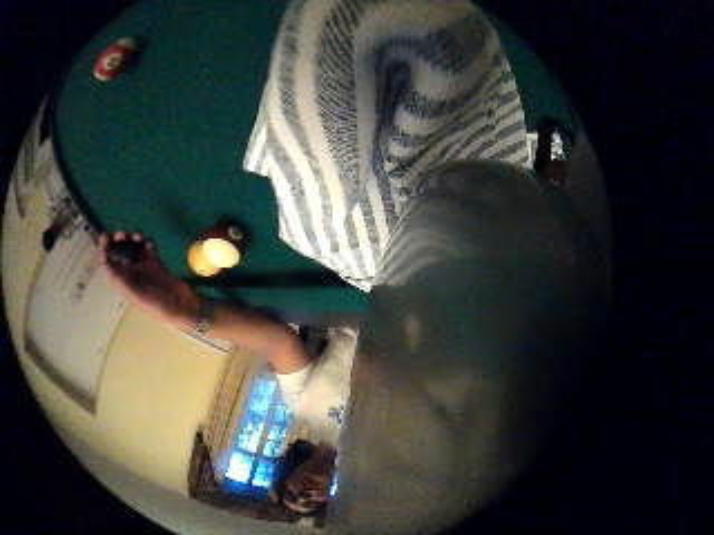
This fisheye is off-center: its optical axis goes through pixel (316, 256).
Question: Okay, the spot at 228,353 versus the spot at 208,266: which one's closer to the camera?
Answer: the spot at 208,266

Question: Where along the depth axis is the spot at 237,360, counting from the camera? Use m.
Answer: 1.85 m

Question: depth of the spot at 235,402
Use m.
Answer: 1.56 m

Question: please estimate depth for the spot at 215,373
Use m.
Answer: 1.77 m

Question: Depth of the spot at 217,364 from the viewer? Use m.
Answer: 1.85 m

